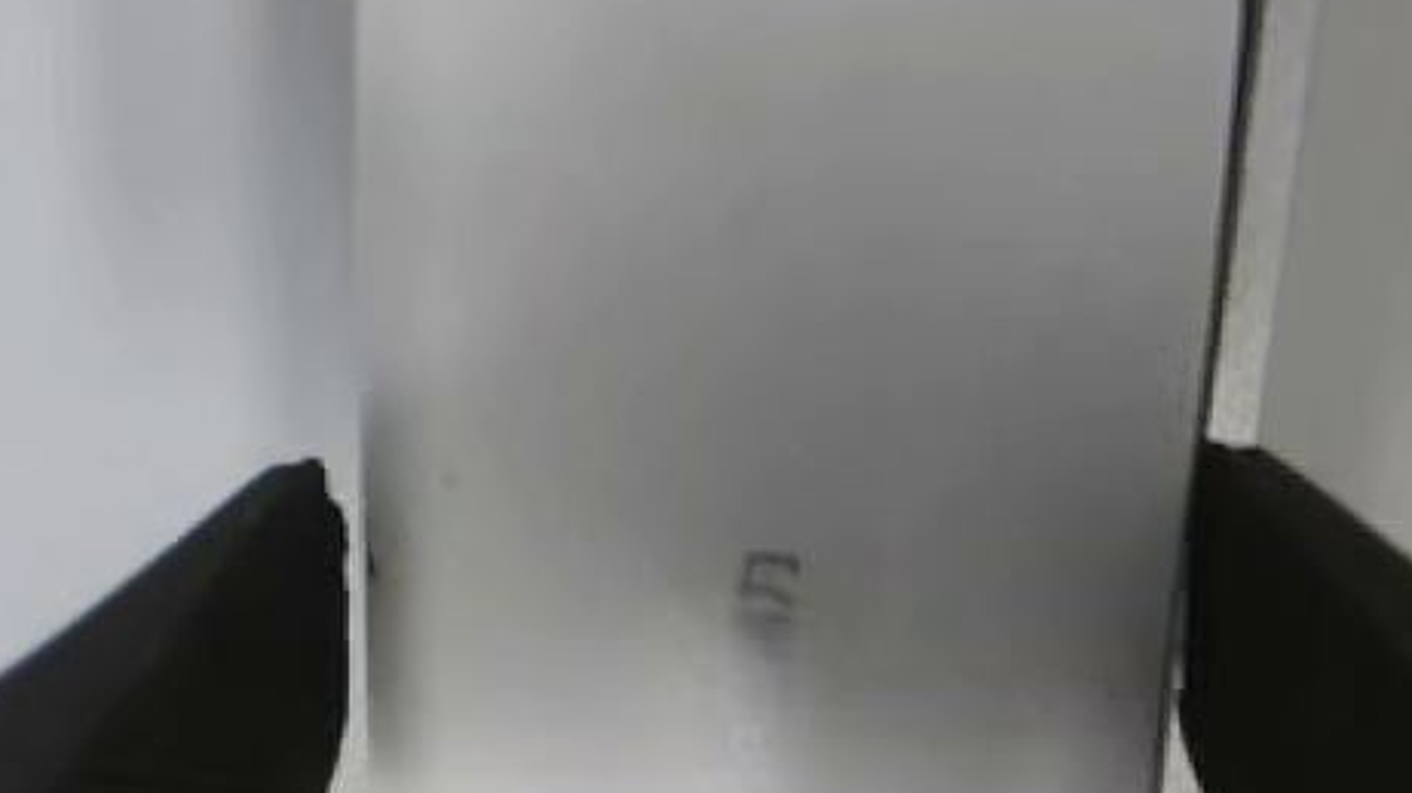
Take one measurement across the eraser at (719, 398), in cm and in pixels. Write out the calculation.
True span: about 6.1 cm
Edges: (369, 398), (1199, 398)
Span in the image = 1199 - 369 = 830 px
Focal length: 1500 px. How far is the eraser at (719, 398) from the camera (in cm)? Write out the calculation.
Depth = focal length * true span / span in the image = 1500 * 6.1 / 830 = 11.0 cm
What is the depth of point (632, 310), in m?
0.108
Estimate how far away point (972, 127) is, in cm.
10.5
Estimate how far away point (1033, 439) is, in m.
0.110
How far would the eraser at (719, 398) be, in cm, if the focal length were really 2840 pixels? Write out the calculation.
Depth = focal length * true span / span in the image = 2840 * 6.1 / 830 = 20.9 cm
